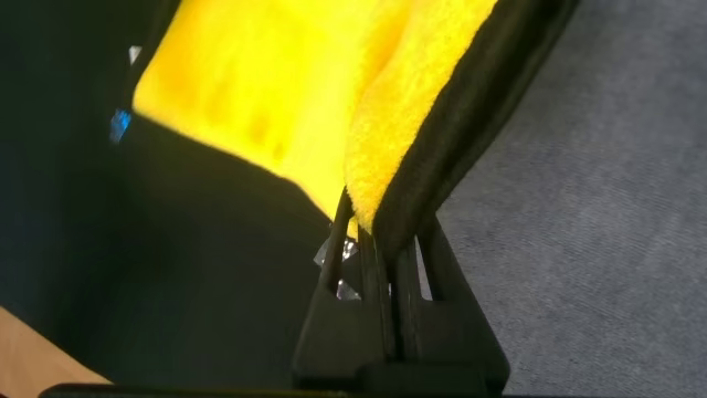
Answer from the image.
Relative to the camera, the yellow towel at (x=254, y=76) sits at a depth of 9.2 inches.
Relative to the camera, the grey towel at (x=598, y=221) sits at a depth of 7.5 inches.
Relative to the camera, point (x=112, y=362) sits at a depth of 12.7 inches.
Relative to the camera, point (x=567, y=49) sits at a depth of 7.2 inches.
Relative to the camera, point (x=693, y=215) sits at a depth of 6.9 inches.
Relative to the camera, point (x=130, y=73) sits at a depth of 10.8 inches.
